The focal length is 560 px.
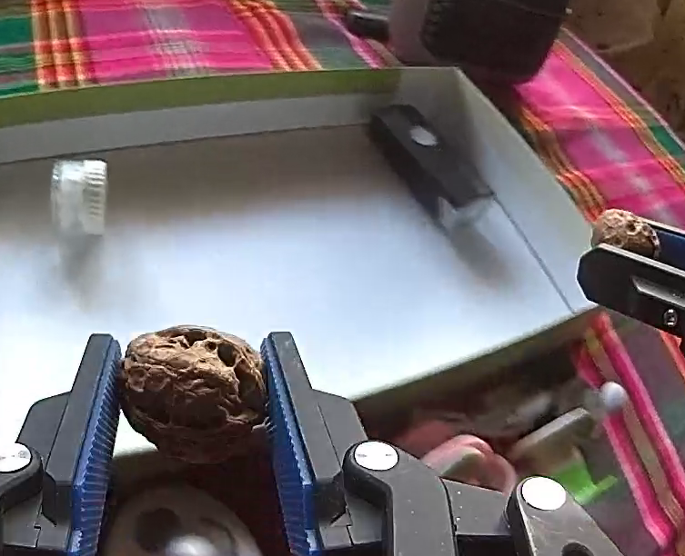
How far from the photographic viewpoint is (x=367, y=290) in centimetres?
21.7

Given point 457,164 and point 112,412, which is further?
point 457,164

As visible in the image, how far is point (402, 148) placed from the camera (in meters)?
0.247

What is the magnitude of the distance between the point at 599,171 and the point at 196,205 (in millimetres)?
259

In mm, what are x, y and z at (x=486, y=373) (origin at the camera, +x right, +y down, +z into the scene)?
(52, 34, 193)

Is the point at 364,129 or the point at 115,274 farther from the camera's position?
the point at 364,129

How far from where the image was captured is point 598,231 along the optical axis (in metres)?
0.178

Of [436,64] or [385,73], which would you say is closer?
[385,73]

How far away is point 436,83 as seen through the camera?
0.277 m

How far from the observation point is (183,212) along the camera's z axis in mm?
211

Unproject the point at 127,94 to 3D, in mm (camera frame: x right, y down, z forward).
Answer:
(-83, -72, 201)

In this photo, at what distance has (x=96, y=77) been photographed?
244 millimetres

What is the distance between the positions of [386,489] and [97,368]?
0.056m

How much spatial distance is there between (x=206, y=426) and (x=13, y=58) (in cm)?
24.4

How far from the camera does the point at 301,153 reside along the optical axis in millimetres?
251

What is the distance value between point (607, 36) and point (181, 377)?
2.804 ft

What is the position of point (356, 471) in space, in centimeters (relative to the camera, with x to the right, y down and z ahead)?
(0.3, 2.9, 8.1)

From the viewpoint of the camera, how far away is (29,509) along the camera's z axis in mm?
67

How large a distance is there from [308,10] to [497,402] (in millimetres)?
280

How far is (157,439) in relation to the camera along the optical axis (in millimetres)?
102

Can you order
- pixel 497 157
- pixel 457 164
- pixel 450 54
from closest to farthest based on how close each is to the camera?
1. pixel 457 164
2. pixel 497 157
3. pixel 450 54

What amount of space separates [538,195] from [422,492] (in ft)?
0.661

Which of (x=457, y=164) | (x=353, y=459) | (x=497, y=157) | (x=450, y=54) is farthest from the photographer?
(x=450, y=54)
